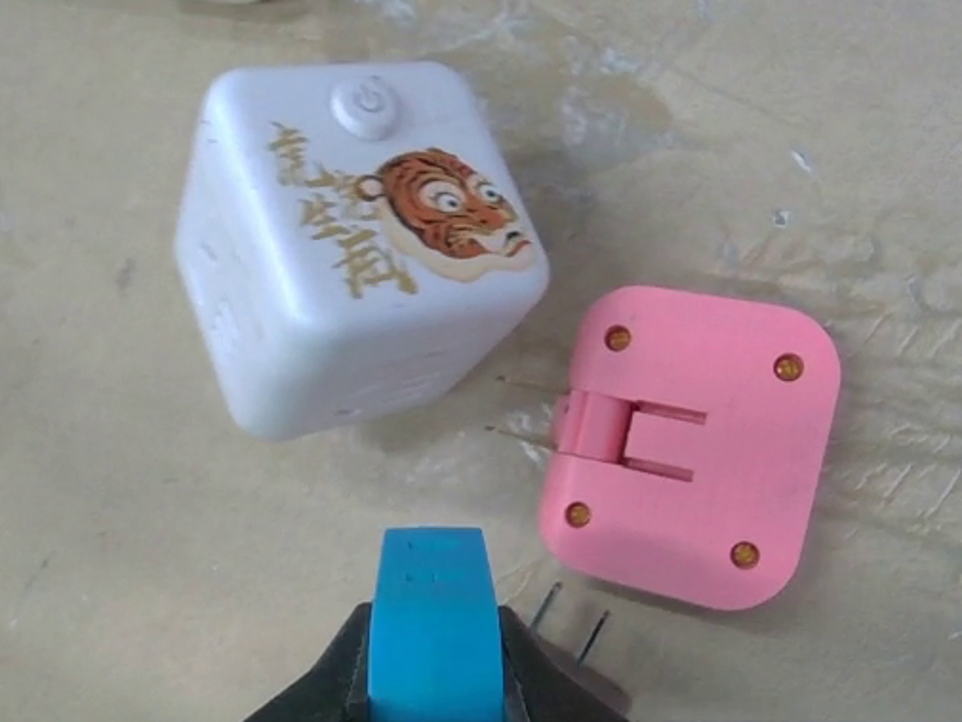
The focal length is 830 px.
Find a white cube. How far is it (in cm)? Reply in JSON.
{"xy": [360, 246], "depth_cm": 14.5}
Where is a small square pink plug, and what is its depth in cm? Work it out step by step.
Pixel: (690, 444)
Edges: (654, 594), (722, 298)
Span in pixels = sqrt((722 - 654)**2 + (594 - 298)**2) = 304 px
Physical span ~ 6.4 cm
Depth = focal length * physical span / span in pixels = 830 * 6.4 / 304 = 17.5 cm
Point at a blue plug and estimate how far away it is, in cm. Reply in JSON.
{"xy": [435, 663], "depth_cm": 9.8}
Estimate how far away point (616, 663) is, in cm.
19.4
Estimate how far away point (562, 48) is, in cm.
20.3
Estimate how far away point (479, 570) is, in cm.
11.8
